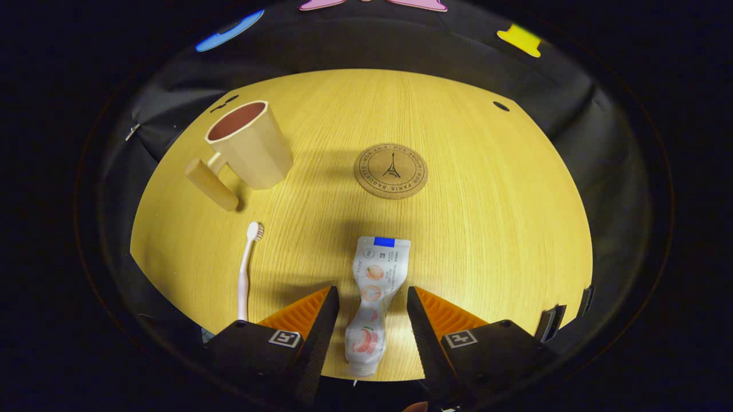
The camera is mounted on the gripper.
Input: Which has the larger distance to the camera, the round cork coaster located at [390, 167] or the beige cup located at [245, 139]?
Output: The round cork coaster sits farther back.
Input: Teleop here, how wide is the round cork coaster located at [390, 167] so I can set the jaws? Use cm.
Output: 10.0 cm wide.
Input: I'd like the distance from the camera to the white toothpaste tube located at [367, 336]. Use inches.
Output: Looks like 4.4 in.
